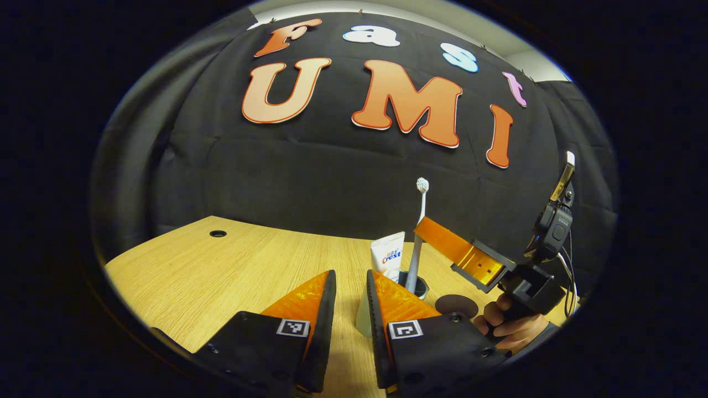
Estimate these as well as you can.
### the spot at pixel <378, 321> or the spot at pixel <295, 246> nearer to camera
The spot at pixel <378, 321>.

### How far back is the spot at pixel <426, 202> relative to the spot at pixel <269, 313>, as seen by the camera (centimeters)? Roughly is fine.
50 cm.

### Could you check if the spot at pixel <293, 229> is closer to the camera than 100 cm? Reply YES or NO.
YES.

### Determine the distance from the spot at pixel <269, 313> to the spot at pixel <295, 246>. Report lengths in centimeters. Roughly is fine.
41 cm.

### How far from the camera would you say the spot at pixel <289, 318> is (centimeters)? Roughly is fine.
7 cm.

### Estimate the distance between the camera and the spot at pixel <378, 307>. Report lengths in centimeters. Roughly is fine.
9 cm.

